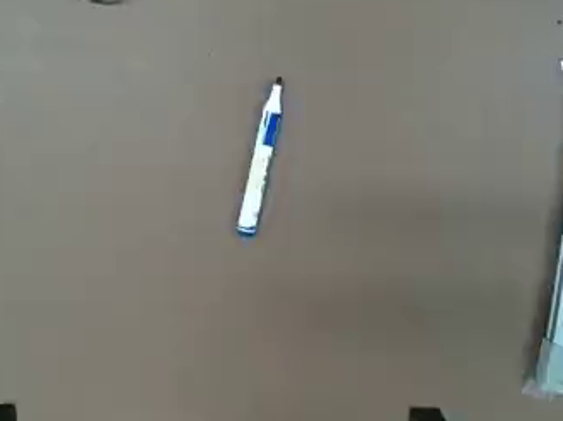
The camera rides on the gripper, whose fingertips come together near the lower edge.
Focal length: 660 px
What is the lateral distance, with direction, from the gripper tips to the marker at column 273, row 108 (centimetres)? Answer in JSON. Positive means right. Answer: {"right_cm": 1.9}
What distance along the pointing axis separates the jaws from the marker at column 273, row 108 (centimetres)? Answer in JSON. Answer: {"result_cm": 40.7}
